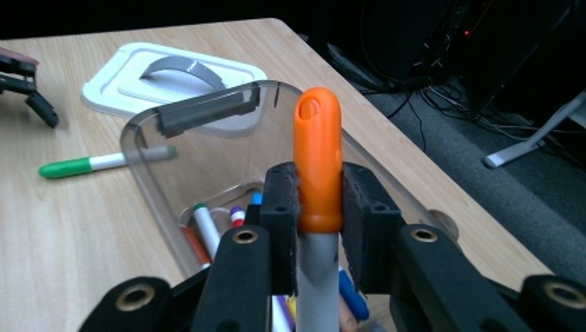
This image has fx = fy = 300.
Along its longest axis, the orange marker at (318, 115) measures 54 mm.
The real width of the orange marker at (318, 115) is roughly 18 mm.
The orange marker at (318, 115) appears at a camera distance of 108 mm.
